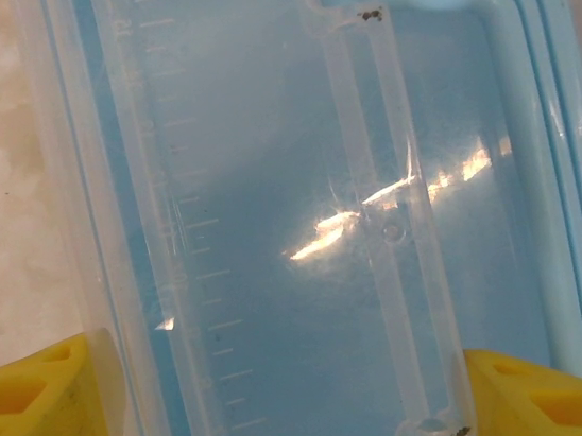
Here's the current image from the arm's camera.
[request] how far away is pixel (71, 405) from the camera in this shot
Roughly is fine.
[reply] 7 cm
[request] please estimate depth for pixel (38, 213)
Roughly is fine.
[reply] 19 cm
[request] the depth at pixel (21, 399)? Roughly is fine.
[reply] 7 cm
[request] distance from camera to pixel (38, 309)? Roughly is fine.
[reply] 19 cm
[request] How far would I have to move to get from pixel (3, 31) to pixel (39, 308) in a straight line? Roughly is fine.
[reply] 13 cm
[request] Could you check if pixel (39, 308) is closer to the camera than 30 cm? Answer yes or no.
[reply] yes
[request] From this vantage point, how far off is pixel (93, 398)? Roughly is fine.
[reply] 8 cm
